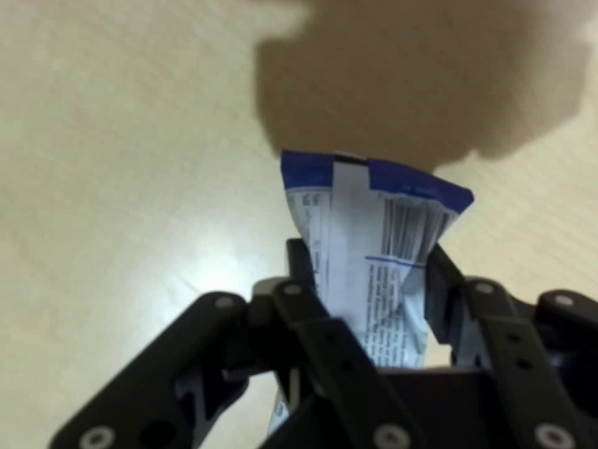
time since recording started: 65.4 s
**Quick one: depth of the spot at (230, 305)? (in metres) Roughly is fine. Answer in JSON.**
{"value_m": 0.12}

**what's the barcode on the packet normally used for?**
it's scanned to identify the product, like at a checkout.

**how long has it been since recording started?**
65.4 s

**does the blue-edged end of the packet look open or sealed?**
it looks sealed

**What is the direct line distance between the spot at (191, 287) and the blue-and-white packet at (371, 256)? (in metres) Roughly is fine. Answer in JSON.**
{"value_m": 0.11}

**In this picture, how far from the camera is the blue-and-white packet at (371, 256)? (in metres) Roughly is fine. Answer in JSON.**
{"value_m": 0.16}

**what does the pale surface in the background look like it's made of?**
light wood or wood-look laminate

